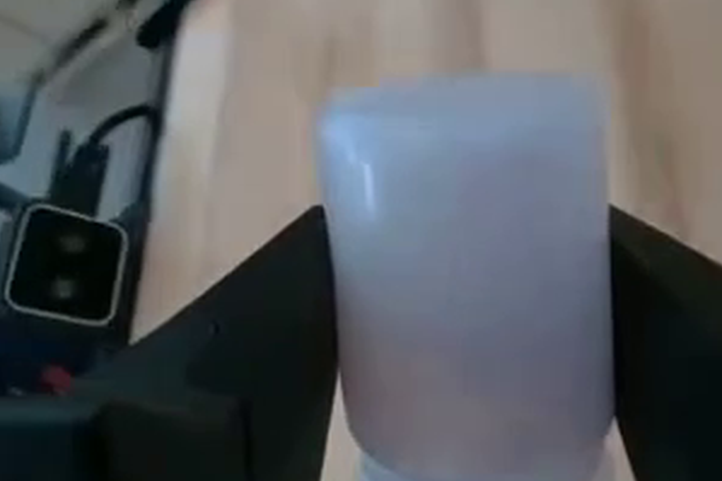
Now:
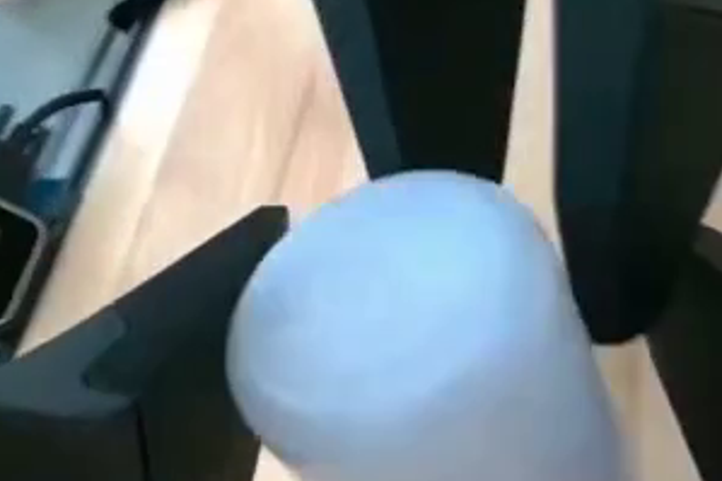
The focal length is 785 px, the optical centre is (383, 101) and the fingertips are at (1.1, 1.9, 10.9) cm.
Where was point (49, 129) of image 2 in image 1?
[108, 146]
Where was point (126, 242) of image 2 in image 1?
[200, 229]
